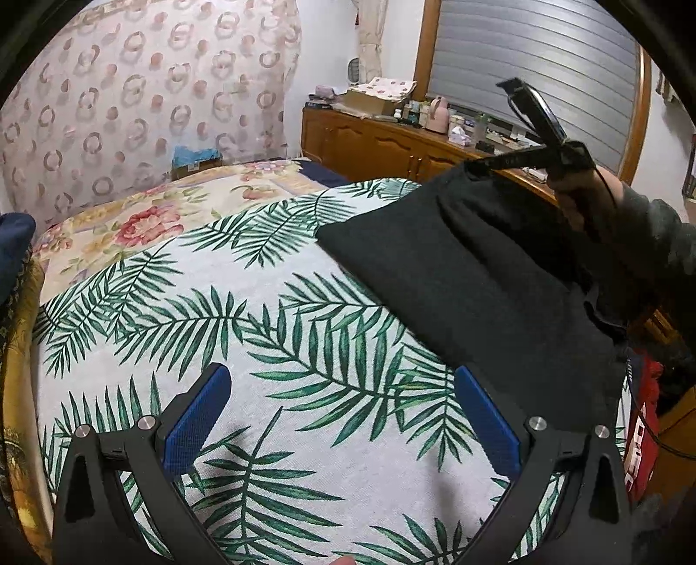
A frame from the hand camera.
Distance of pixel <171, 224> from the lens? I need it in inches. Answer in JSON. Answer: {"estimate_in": 28.3}
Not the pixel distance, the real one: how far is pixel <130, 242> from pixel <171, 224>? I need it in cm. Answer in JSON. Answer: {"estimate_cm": 15.2}
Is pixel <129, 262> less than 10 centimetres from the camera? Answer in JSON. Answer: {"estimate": false}
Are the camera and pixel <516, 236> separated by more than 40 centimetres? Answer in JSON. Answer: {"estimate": false}
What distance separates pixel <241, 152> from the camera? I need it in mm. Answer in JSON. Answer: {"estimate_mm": 1609}
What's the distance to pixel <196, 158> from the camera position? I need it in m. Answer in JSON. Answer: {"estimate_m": 1.355}
